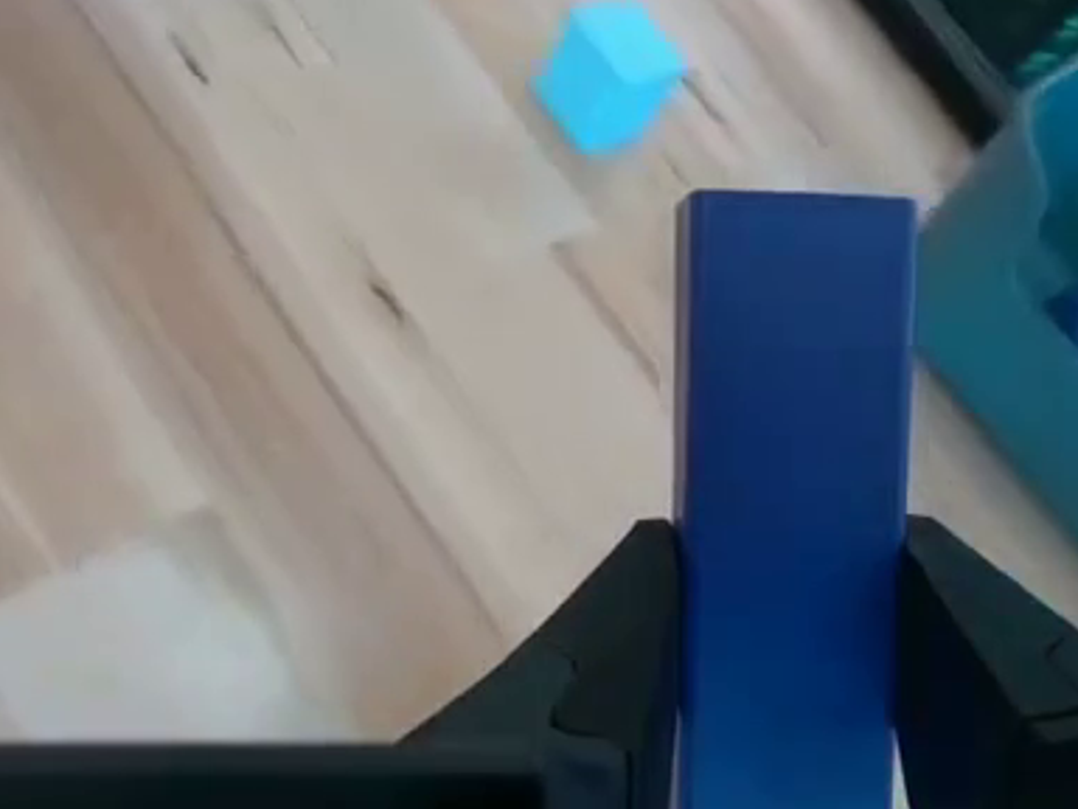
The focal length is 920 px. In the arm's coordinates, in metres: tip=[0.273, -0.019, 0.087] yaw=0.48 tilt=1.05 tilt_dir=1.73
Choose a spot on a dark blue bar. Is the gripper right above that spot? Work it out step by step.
Dark blue bar: at (795, 571)
Going straight down, the gripper lands at: (761, 563)
Offset right in the image ≈ -0.005 m, after correcting for the viewing angle (in raw pixels, the point is right of the landing spot)
Offset up in the image ≈ -0.008 m
Image right, in the arm's axes = (cos(yaw), sin(yaw)) = (cos(0.48), sin(0.48)) = (0.887, 0.462)
Image up, in the arm's axes = (-sin(yaw), cos(yaw)) = (-0.462, 0.887)
Move = offset right × image right + offset up × image up = -0.005 × (0.887, 0.462) + (-0.008) × (-0.462, 0.887) = (-0.001, -0.009) m
Target = tip + move = (0.273, -0.019) + (-0.001, -0.009) = (0.272, -0.028) m
Distance to move = √((-0.001)² + (-0.009)²) = 0.009 m
Lined up (within 0.02 m)? 0.009 < 0.02, so yes
